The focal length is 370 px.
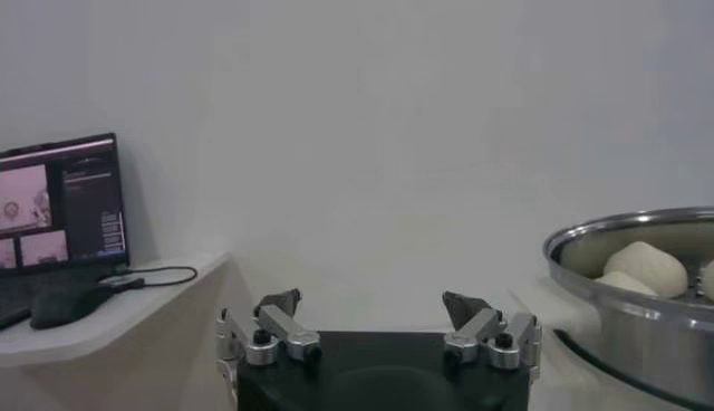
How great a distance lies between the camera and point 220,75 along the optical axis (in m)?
0.68

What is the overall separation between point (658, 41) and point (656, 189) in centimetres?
24.3

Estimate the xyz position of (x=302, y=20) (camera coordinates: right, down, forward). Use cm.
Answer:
(-10.0, -33.3, 65.3)

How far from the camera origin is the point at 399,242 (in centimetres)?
69.0

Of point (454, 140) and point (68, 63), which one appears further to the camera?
point (68, 63)

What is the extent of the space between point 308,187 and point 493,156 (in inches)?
13.43

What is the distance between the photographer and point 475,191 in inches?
26.11

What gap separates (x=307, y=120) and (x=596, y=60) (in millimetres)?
507

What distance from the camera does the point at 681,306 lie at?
0.766ft

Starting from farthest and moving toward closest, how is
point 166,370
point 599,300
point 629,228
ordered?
point 166,370, point 629,228, point 599,300

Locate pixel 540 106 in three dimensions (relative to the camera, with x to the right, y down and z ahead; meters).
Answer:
(0.315, -0.174, 0.632)

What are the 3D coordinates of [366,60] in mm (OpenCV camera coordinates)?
(14, -259, 652)

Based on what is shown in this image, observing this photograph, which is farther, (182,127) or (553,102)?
(182,127)

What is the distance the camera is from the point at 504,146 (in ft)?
2.12

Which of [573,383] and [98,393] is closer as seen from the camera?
[573,383]

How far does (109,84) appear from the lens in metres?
0.71

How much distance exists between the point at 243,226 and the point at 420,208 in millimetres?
342

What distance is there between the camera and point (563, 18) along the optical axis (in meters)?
0.61

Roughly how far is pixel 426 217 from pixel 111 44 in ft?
2.25

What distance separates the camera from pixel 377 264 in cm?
70.0

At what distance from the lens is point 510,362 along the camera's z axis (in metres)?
0.15

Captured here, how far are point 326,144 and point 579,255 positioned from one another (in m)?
0.44

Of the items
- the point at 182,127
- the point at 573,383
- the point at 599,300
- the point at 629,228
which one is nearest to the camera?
the point at 599,300
